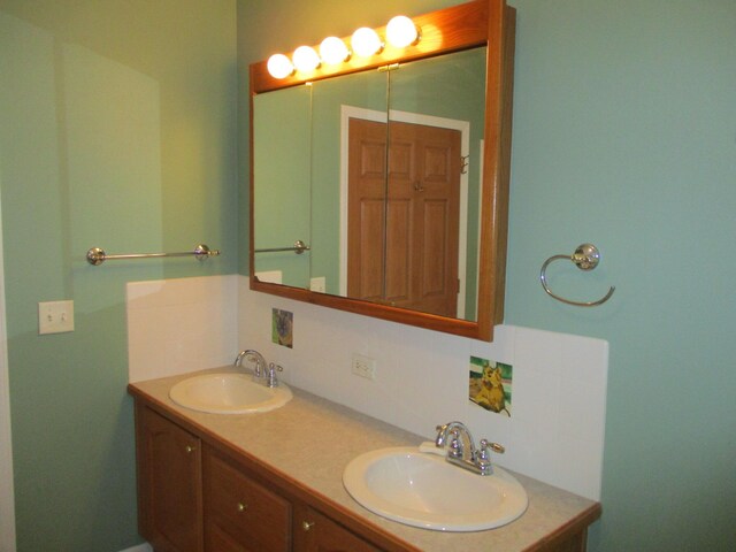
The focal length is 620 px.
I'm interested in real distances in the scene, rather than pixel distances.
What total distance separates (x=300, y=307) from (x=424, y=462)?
2.85 feet

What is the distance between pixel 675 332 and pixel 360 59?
1225mm

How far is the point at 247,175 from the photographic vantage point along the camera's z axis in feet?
8.52

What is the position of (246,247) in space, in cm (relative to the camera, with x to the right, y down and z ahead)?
(-52, -12, 264)

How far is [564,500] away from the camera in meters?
1.53

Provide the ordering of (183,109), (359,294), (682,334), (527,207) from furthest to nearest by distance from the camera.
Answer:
(183,109) → (359,294) → (527,207) → (682,334)

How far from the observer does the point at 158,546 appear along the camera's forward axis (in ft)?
7.80

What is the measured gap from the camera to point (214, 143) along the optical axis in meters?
2.57

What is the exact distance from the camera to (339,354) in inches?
87.0

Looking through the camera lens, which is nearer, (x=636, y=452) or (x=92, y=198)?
(x=636, y=452)

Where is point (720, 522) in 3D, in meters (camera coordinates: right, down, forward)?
(0.76, 0.53, 1.33)

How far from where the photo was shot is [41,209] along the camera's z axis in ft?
7.02

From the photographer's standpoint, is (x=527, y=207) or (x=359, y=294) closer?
(x=527, y=207)

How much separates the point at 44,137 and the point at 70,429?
3.47ft

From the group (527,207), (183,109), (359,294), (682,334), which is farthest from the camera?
(183,109)

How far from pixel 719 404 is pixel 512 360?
512 mm

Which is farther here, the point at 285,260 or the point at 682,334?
the point at 285,260

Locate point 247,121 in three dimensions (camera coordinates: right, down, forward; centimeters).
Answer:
(-50, -65, 258)

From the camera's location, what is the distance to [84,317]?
7.47ft

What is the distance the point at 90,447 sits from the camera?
2.35 m

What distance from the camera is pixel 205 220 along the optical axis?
2.57 meters

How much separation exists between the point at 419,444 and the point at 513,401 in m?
0.34

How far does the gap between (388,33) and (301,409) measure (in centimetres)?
126
